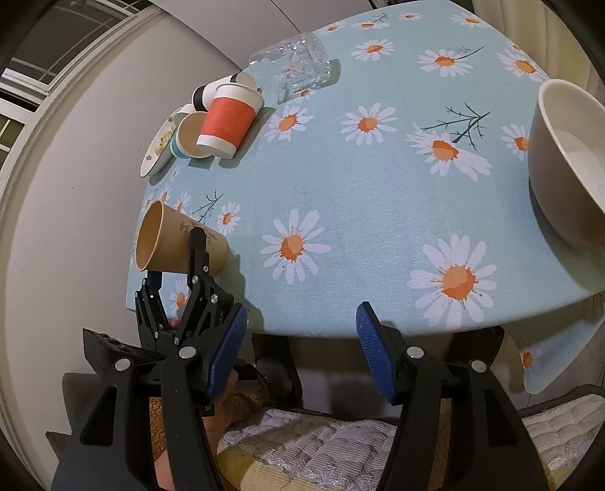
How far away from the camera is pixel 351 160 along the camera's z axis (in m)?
0.186

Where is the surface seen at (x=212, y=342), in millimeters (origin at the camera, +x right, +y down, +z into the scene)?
(-35, 37, 84)

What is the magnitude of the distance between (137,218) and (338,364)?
83.5cm

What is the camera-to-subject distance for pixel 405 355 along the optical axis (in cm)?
6.9

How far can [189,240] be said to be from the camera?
0.189 m

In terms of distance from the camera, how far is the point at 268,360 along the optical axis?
0.587 meters

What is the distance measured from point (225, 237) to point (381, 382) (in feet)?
0.734

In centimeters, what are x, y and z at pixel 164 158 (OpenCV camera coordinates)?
(-29.8, -20.6, 42.0)

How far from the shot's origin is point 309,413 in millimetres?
455

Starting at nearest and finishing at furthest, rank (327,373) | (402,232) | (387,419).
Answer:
(402,232) → (387,419) → (327,373)

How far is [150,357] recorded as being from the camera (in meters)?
0.132

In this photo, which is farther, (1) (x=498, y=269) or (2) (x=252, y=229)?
(2) (x=252, y=229)

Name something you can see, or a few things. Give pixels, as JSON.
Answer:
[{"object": "glass tumbler", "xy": [295, 64]}, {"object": "large beige bowl", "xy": [567, 158]}]

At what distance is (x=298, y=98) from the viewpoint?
0.250 metres

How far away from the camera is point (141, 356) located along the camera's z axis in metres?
0.125

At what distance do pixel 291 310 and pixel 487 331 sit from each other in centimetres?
43.8

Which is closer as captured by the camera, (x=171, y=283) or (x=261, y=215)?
(x=261, y=215)

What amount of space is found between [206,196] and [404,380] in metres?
0.315
